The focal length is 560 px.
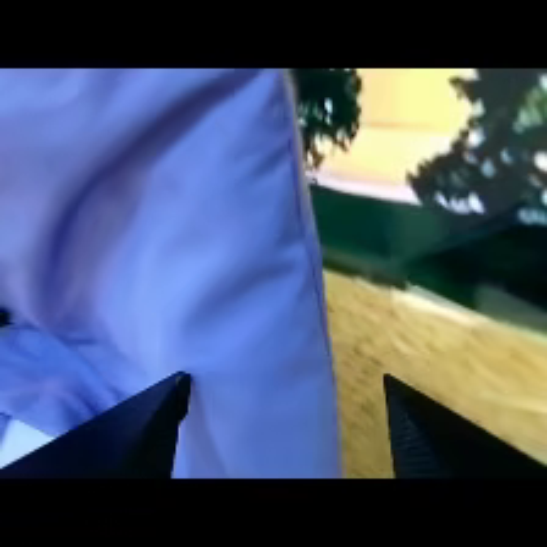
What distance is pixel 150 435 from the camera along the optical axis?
0.438 feet

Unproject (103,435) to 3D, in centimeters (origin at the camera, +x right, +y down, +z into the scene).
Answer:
(-2.9, 2.8, 12.1)

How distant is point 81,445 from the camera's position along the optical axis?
0.12m

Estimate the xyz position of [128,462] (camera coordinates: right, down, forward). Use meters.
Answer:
(-0.024, 0.034, 0.121)

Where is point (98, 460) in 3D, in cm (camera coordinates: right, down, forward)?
(-2.7, 3.1, 11.0)

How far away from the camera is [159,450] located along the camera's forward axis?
0.469ft

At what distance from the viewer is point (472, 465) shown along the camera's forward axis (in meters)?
0.11

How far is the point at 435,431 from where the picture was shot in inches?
4.94

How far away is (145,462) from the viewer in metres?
0.13

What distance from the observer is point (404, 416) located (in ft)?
0.47

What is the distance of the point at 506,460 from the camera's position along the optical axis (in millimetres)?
110

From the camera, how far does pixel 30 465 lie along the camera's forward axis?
0.11m
